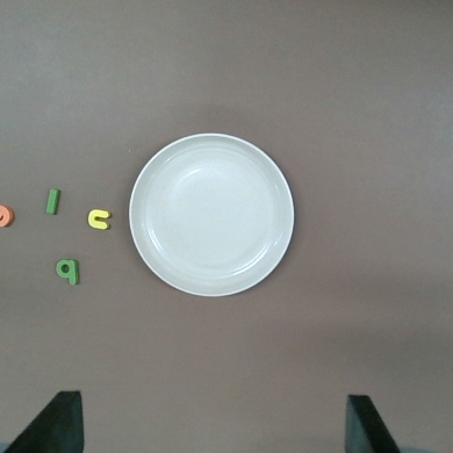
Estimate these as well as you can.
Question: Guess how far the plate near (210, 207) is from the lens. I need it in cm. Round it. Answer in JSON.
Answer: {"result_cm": 56}

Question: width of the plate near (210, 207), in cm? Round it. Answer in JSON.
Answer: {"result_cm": 20}

